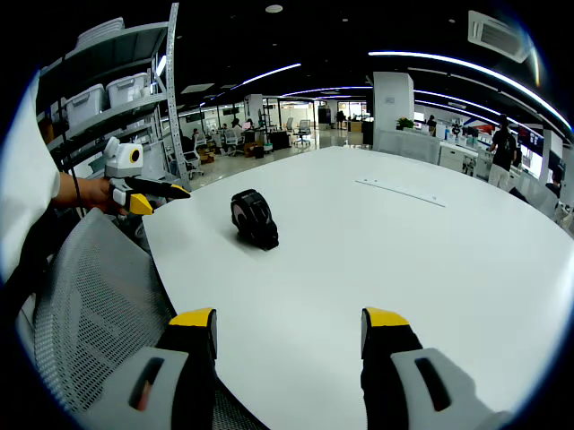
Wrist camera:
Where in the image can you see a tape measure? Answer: 256,218
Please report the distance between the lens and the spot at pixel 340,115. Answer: About 4949 mm.
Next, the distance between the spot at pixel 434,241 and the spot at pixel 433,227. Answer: About 52 mm.
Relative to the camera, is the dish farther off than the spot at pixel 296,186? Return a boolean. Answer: I don't see the dish anywhere in the frame.
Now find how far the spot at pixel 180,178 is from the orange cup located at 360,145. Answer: I'd need a view that shows the orange cup, and this one doesn't.
